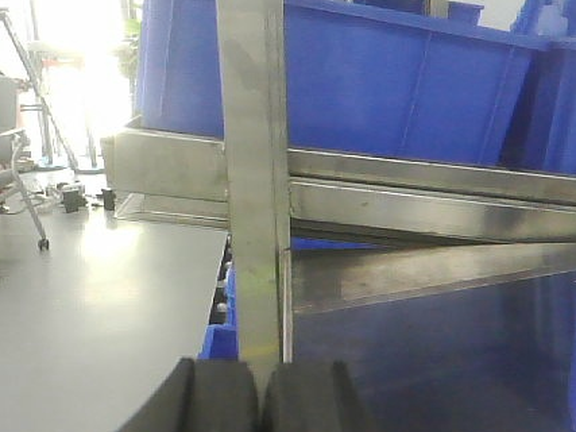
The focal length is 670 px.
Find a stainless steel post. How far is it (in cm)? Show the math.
Pixel: (250, 11)
Opposite edges: (227, 171), (286, 169)
Span in pixels = sqrt((286 - 227)^2 + (171 - 169)^2) = 59 px
True span ≈ 6.0 cm
Depth = focal length * true span / span in pixels = 670 * 6.0 / 59 = 68.1 cm
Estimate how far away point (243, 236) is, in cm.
69.2
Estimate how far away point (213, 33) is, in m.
0.723
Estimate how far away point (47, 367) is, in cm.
198.7
